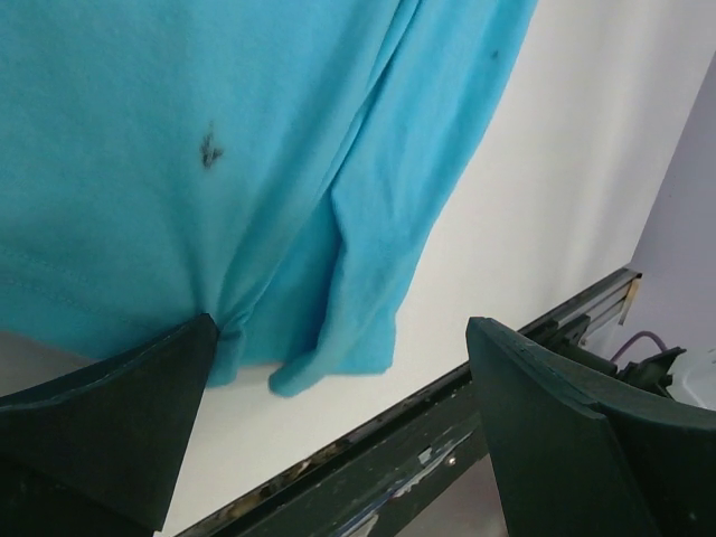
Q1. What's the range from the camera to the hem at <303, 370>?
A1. 190 mm

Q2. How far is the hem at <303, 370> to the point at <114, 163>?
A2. 112 mm

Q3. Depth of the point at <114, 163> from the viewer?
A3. 112 mm

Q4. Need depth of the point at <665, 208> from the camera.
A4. 633 mm

